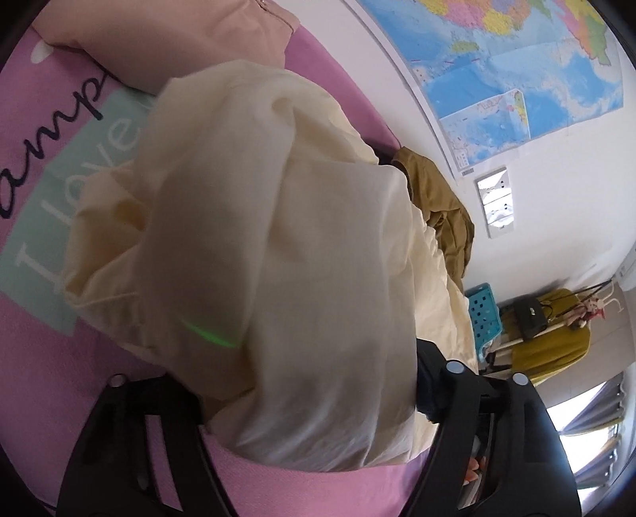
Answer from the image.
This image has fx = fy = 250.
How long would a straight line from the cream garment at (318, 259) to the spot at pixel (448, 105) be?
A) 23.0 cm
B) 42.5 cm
B)
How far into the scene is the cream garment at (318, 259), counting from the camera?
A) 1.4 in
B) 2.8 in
B)
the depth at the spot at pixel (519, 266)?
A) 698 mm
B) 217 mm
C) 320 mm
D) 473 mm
A)
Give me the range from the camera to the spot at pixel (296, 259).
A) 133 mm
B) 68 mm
B)
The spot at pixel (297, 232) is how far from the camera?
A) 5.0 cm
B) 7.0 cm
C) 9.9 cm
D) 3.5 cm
B)
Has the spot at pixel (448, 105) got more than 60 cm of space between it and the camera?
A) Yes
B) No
B)
